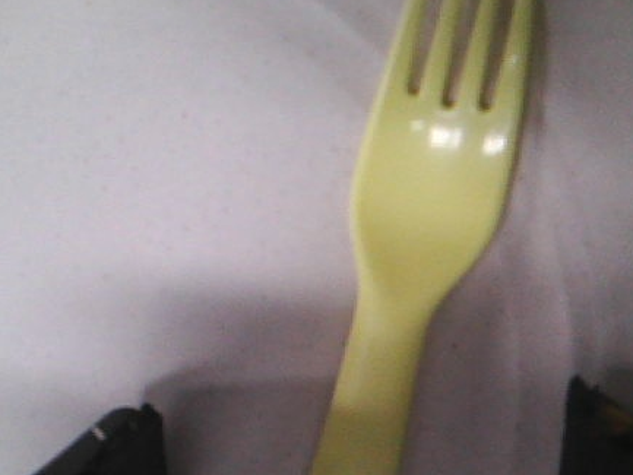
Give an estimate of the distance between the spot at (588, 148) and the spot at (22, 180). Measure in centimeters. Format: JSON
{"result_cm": 9.7}
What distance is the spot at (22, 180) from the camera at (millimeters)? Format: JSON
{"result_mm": 128}
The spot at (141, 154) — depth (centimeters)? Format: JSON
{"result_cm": 12.7}
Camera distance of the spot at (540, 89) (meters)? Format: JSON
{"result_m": 0.120}
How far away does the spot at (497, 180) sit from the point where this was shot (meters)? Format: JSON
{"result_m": 0.115}
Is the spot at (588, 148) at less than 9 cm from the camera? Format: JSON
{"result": false}
